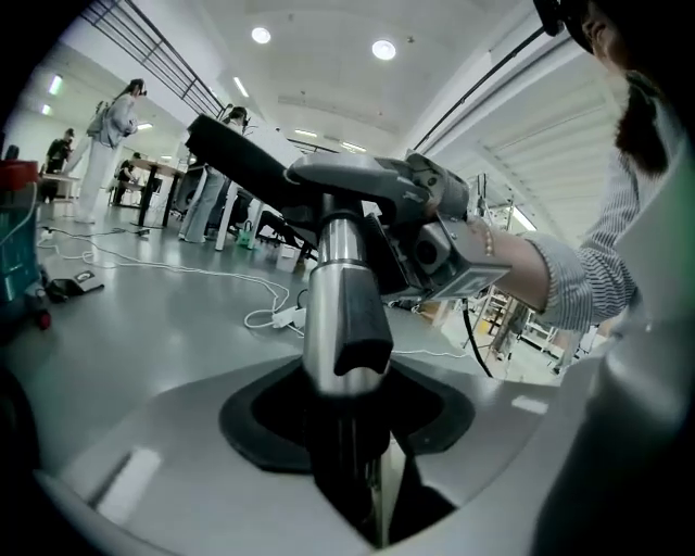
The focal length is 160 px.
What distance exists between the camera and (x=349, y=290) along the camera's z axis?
6.9 cm

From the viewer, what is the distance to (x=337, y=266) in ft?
0.258

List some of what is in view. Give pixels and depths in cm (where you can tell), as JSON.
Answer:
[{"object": "black plastic latch collar", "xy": [357, 316], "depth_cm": 6.1}, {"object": "shiny metal wand tube", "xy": [323, 255]}]

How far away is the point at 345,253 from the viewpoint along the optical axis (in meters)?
0.084

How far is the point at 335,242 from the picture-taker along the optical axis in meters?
0.089
